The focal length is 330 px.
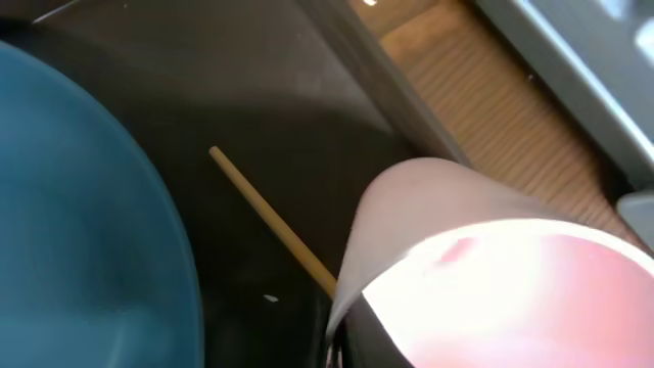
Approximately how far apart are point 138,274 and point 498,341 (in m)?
0.13

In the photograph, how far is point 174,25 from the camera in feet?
0.51

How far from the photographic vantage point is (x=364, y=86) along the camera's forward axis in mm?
165

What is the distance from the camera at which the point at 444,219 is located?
0.07 m

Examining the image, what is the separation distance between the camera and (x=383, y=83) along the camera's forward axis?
0.548 feet

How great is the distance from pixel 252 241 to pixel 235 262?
0.01 m

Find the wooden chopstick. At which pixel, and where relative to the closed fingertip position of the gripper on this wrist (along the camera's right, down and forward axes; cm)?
(271,219), offset (-2.5, -1.8, 5.2)

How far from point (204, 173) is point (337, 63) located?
83 millimetres

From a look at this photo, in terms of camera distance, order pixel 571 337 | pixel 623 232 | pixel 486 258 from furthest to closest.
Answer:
pixel 623 232 > pixel 486 258 > pixel 571 337

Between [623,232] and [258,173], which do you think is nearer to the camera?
[258,173]

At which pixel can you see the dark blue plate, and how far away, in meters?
[83, 225], 0.133 meters

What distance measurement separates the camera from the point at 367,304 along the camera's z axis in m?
0.08

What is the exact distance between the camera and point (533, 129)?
6.89 inches

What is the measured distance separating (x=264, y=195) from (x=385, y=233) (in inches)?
3.14

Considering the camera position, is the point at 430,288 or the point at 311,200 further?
the point at 311,200

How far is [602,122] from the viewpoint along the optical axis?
153 mm

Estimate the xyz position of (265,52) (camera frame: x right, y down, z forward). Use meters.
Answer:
(-0.031, -0.064, 0.160)

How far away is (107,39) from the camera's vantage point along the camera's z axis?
0.495 feet

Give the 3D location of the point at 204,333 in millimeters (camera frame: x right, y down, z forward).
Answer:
(-53, 64, 141)
